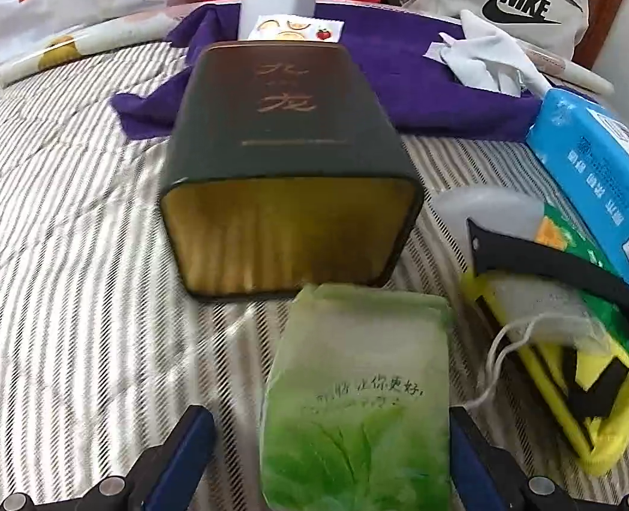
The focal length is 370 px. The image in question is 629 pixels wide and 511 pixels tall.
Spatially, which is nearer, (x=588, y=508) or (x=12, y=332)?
(x=588, y=508)

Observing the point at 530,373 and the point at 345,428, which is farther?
the point at 530,373

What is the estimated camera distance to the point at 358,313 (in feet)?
0.386

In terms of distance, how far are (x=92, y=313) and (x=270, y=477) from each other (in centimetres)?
10.1

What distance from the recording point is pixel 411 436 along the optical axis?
0.307 ft

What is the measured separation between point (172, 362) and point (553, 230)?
0.176 m

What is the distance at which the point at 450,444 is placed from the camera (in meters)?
0.092

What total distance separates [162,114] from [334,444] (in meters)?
0.196

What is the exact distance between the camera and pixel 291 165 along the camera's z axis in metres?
0.100

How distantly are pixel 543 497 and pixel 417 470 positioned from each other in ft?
0.126

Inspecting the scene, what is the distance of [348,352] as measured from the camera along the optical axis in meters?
0.110

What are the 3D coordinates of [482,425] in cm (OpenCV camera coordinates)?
(6.5, 6.3, 11.9)

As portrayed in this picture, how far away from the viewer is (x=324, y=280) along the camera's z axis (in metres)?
0.143

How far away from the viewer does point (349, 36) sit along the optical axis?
339 millimetres

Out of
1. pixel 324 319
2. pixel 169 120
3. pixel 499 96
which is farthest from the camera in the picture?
pixel 499 96

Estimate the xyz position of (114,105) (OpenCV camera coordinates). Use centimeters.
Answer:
(-12.1, -9.7, 18.9)

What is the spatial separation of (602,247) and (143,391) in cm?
26.8

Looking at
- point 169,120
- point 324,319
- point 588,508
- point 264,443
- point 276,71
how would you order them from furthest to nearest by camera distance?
point 169,120, point 276,71, point 324,319, point 264,443, point 588,508

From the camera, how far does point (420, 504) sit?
81mm

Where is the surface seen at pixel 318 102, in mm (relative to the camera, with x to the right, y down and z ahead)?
(1, -55, 123)

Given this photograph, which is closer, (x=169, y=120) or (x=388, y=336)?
(x=388, y=336)

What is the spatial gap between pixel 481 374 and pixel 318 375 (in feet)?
0.241

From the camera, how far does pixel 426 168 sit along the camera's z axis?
21.2 cm
